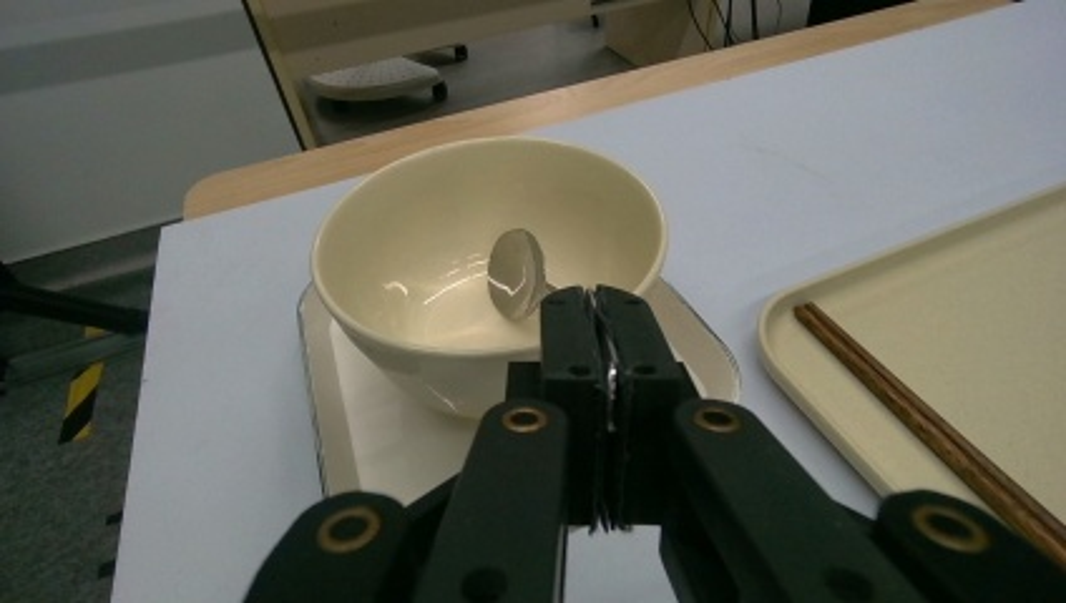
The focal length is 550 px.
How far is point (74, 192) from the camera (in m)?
1.150
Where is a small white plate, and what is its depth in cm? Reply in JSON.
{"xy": [340, 425], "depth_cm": 20.5}
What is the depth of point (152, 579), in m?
0.176
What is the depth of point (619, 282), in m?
0.213
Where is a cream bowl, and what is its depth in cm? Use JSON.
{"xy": [428, 237], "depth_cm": 23.5}
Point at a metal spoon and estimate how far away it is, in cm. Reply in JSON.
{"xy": [516, 272], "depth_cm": 23.8}
